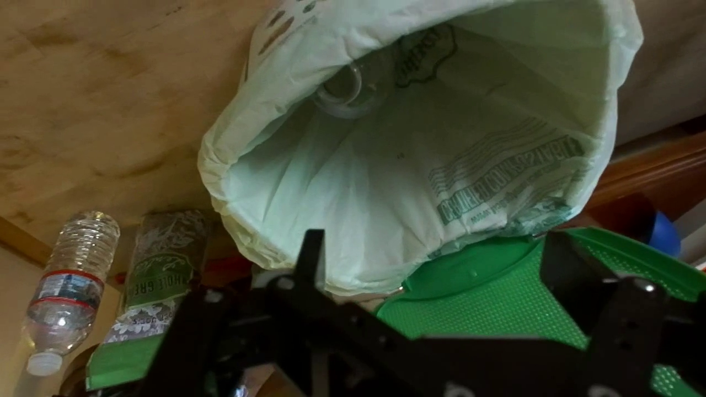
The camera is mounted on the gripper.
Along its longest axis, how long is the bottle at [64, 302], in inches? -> 7.7
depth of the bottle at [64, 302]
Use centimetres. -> 43.0
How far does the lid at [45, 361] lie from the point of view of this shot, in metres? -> 0.408
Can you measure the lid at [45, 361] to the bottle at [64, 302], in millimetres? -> 59
